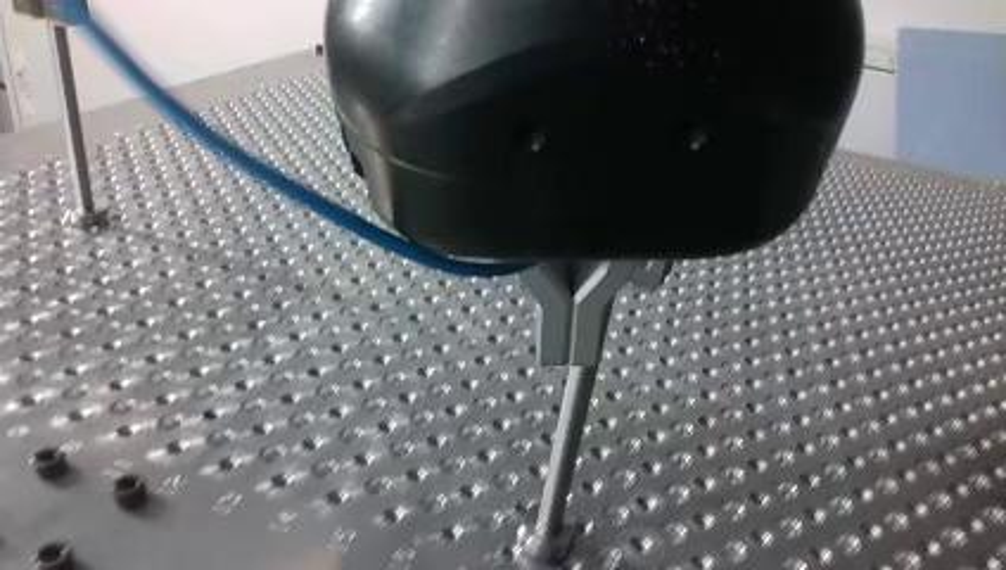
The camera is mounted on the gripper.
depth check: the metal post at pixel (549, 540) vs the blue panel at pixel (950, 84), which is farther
The blue panel
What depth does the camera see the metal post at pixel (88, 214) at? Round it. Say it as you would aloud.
Thirty-eight centimetres
